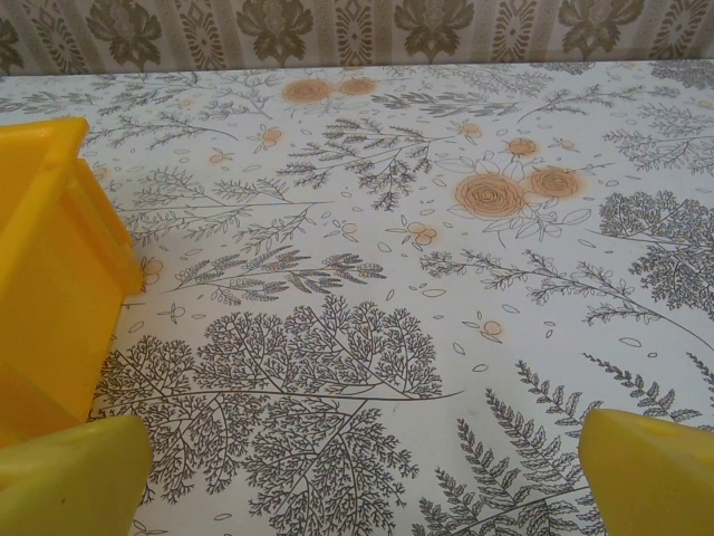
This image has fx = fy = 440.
Tell me which way, left or right, the TCP should go for the yellow bin @ (x=50, y=257).

left

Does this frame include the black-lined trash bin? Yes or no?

no

